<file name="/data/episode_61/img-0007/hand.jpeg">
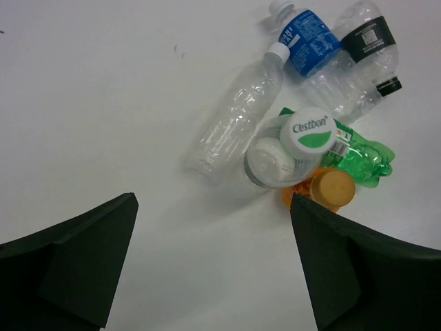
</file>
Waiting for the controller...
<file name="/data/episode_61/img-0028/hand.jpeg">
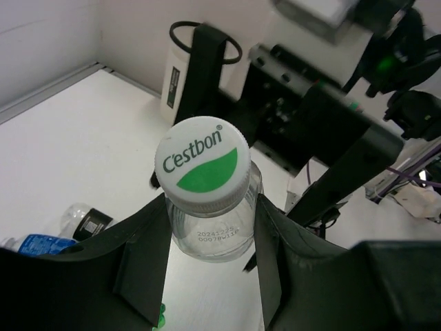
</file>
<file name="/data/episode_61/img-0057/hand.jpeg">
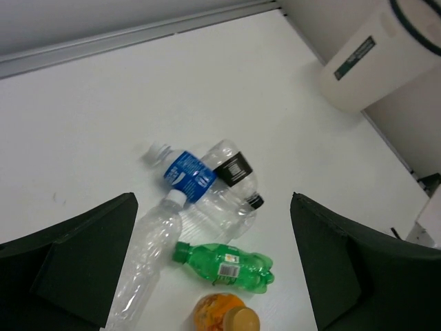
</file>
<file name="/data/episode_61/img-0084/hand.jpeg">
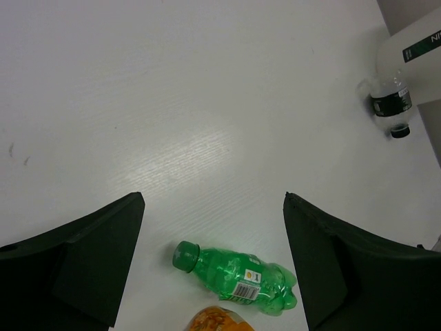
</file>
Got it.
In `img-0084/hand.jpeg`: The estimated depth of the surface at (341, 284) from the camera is 78 mm.
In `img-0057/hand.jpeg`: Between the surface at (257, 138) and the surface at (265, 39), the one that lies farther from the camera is the surface at (265, 39).
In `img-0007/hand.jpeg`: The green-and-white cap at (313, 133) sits 169 mm from the camera.
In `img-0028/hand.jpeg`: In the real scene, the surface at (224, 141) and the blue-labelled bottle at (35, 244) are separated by 462 mm, point to point.
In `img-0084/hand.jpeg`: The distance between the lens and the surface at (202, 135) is 359 mm.
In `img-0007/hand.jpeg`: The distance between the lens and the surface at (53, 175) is 388 mm.
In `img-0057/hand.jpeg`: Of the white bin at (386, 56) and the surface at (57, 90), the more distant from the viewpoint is the white bin at (386, 56).
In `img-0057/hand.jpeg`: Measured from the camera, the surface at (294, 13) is 867 mm away.
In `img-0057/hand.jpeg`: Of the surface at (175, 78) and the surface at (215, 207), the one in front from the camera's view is the surface at (215, 207).
